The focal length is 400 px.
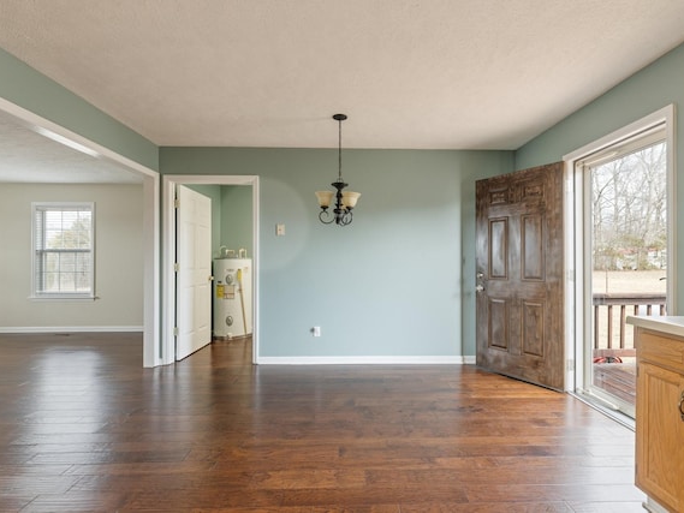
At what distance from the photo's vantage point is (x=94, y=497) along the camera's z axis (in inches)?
78.9

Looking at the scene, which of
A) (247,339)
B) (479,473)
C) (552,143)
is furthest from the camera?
(247,339)

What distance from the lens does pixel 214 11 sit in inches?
81.0

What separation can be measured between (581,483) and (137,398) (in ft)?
10.7

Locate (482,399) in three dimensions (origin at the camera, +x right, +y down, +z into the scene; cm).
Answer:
(117, 118, 330)

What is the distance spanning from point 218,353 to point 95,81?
327 centimetres

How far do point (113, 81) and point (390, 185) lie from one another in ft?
9.00

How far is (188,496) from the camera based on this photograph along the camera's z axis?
200 centimetres

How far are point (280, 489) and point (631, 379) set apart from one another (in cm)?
298

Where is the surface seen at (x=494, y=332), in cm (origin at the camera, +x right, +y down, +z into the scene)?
(159, 79, 414)

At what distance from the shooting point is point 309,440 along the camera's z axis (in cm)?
259

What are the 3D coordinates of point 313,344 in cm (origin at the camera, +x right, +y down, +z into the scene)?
(-32, 98, 453)

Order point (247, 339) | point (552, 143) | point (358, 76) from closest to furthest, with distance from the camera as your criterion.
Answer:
point (358, 76)
point (552, 143)
point (247, 339)

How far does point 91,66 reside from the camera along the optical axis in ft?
8.78

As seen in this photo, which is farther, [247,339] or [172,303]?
[247,339]

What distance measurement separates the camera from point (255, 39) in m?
2.30

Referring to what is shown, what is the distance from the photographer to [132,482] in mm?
2130

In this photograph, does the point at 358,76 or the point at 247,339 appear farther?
the point at 247,339

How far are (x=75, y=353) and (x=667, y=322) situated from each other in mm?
5931

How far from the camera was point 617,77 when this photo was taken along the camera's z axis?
106 inches

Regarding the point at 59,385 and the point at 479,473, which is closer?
the point at 479,473

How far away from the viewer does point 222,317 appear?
5.93 m

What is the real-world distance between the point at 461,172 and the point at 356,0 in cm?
290
